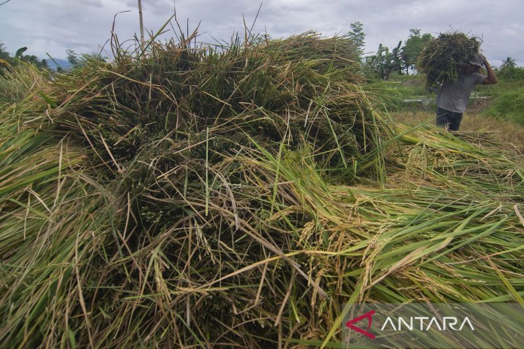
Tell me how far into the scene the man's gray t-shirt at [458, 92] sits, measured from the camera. 4363mm
